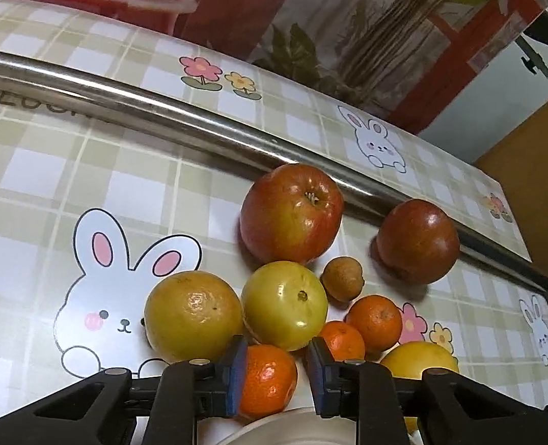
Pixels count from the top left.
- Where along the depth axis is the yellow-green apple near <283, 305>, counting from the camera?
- 18.0 cm
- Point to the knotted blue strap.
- no knotted blue strap in view
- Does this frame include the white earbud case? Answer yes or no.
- no
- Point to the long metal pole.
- <161, 113>
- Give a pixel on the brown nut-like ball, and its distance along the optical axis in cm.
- <341, 277>, 23.5 cm
